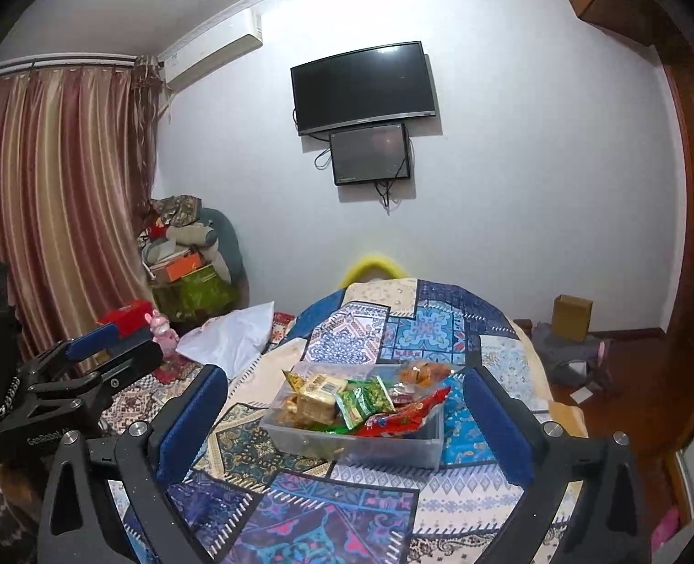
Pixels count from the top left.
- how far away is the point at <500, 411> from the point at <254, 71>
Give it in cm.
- Approximately 198.8 centimeters.
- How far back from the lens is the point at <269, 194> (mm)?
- Approximately 1619 millimeters.
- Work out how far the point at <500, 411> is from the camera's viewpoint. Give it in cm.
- Approximately 8.1 centimeters.
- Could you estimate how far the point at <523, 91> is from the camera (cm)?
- Approximately 97.7 centimeters.
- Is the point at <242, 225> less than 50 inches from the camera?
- No.
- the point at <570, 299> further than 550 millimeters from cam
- Yes.
